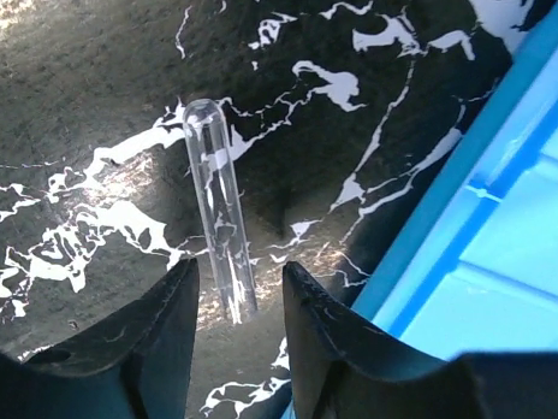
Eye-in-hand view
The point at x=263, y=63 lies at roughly 13 centimeters from the camera.
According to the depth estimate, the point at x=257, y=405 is 20 centimeters from the camera.
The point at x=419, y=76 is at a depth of 14 centimeters.
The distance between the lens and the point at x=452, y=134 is 15 centimeters.
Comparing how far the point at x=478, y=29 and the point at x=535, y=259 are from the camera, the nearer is the point at x=478, y=29.
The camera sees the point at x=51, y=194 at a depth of 14 centimeters.
